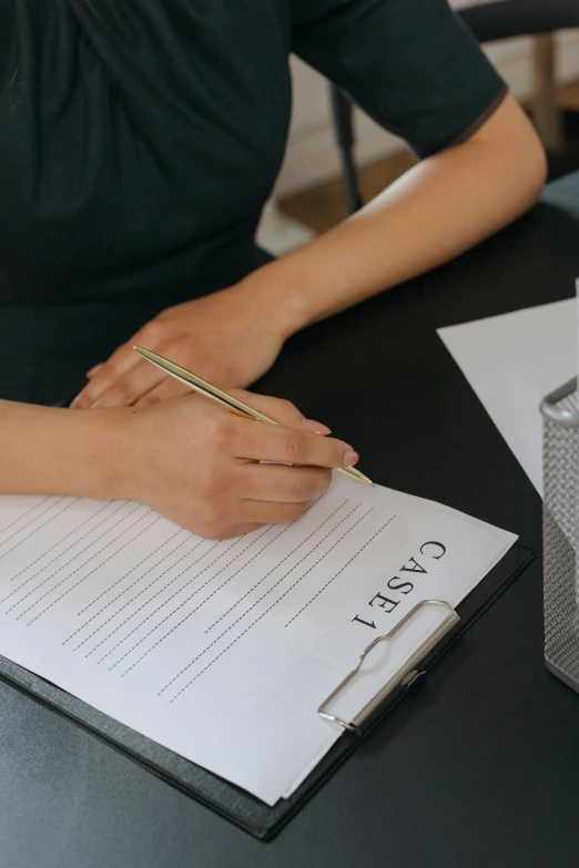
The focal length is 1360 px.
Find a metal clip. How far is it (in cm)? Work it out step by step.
Location: (399, 674)
Edge pixels: (331, 722), (451, 606)
Apparent size = √((451 - 331)² + (722 - 606)²) = 167 px
Physical size ≈ 7.4 cm
Depth = focal length × physical size / apparent size = 1360 × 7.4 / 167 = 60.3 cm
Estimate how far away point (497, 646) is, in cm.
60.9
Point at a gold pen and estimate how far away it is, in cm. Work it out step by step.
Location: (226, 400)
Edge pixels: (133, 347), (371, 484)
Apparent size = √((371 - 133)² + (484 - 347)²) = 275 px
Physical size ≈ 13.9 cm
Depth = focal length × physical size / apparent size = 1360 × 13.9 / 275 = 68.7 cm
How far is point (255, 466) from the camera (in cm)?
68.7
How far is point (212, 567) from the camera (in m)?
0.676
